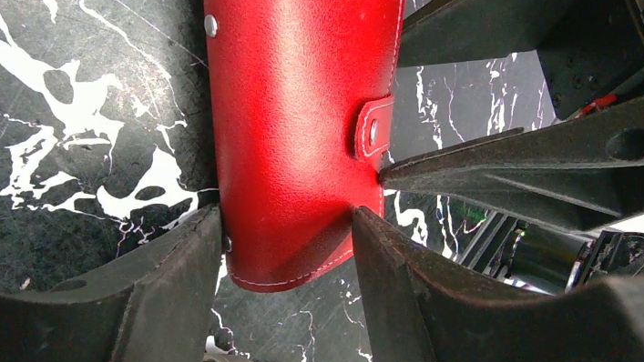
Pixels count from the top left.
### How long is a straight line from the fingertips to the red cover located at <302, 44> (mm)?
65

